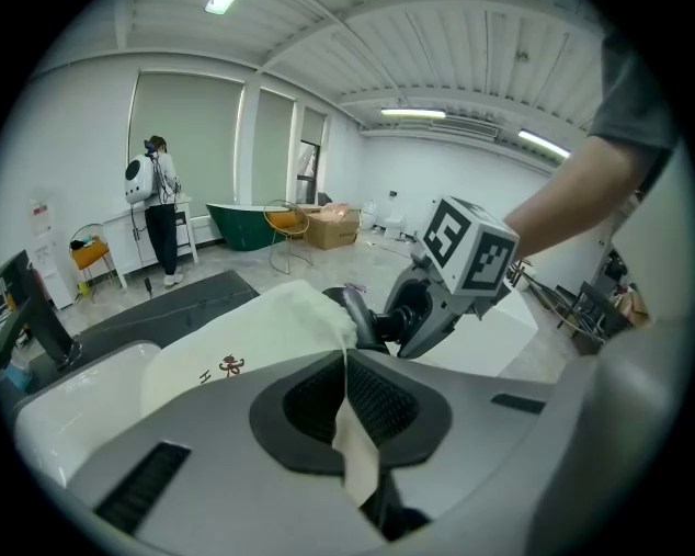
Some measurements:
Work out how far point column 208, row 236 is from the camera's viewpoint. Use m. Somewhere near 1.97 meters.
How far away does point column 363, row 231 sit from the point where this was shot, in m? 3.98 meters, roughly.
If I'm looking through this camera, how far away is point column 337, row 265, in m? That's 2.15 meters.
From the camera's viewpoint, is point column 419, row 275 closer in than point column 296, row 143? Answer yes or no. Yes
